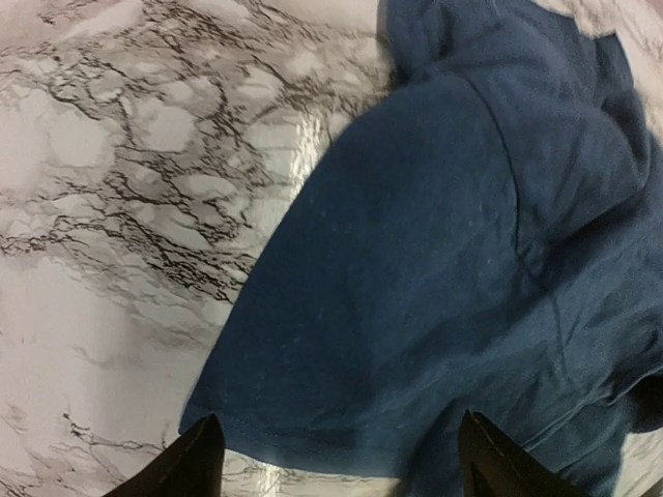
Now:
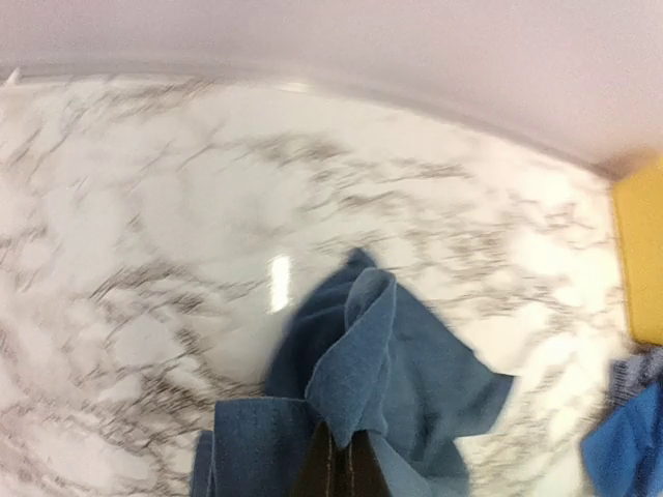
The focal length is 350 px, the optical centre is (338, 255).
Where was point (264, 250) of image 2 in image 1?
out of view
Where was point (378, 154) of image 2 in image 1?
out of view
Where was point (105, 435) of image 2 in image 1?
[54, 88]
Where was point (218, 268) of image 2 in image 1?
out of view
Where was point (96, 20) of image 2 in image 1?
out of view
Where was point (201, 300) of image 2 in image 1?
out of view
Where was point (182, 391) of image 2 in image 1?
[204, 18]
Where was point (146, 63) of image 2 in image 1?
out of view
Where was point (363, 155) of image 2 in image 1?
out of view
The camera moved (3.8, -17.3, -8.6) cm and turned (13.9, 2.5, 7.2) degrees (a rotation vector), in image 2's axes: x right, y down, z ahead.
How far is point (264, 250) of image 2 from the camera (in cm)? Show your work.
Match in image 1: out of view, so can't triangulate
Estimated depth: about 27.9 cm
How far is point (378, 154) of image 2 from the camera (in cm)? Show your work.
Match in image 1: out of view, so can't triangulate
Estimated depth: about 33.3 cm
